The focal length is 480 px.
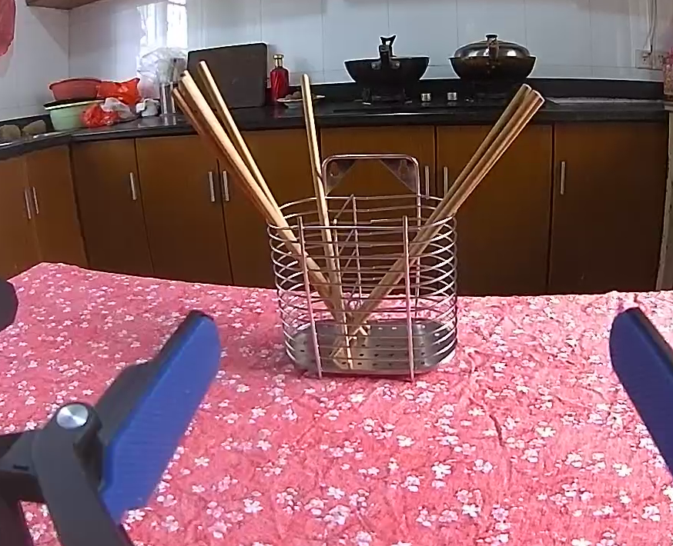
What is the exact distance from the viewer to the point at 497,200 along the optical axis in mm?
1441

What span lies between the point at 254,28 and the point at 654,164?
5.872 feet

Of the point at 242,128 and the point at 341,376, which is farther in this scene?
the point at 242,128

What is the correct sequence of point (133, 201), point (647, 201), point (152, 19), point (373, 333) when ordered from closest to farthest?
point (373, 333), point (647, 201), point (133, 201), point (152, 19)

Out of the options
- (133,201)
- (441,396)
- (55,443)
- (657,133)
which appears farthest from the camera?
(133,201)

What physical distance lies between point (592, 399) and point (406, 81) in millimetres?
1479

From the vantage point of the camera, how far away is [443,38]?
1.782 meters

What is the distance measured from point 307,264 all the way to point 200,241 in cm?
146.6

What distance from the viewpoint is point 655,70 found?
1.590m

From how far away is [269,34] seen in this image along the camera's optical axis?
1.953m

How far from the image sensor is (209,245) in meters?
1.748

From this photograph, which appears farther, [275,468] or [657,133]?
[657,133]

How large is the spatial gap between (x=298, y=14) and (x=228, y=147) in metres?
1.897

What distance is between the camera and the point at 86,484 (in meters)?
0.063

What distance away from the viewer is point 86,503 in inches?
2.34

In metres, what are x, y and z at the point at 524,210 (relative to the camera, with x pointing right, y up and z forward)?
(0.605, 0.193, 1.433)

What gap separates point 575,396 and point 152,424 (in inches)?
12.85

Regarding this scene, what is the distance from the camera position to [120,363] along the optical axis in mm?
415

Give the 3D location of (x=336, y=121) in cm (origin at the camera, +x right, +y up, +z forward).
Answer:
(-0.5, 48.2, 145.9)

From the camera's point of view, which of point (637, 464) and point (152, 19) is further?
point (152, 19)

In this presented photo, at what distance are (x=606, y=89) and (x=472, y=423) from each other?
6.348ft

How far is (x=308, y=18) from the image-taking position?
188.7 cm

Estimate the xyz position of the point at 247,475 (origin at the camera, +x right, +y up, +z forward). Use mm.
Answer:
(-62, -134, 288)
